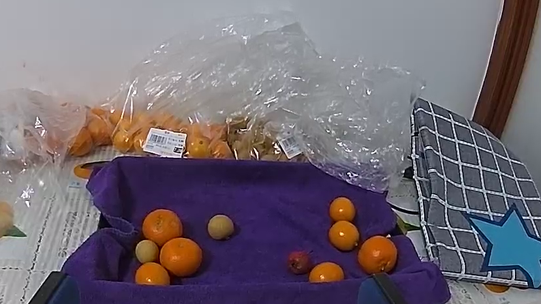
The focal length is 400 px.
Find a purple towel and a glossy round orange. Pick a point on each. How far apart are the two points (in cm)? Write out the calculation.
Purple towel: pixel (275, 203), depth ≈ 49.2 cm
Glossy round orange: pixel (180, 256), depth ≈ 37.2 cm
Offset across the image ≈ 11.3 cm
Depth offset = 49.2 - 37.2 = 12.0 cm
Total distance = sqrt(offset across the image^2 + depth offset^2) = sqrt(11.3^2 + 12.0^2) = 16.5 cm
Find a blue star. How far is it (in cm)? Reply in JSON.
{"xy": [513, 247], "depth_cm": 41.8}
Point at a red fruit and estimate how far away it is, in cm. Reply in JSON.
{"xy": [299, 262], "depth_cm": 38.9}
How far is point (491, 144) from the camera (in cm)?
56.2
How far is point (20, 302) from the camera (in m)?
0.331
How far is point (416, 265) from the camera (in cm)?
37.1
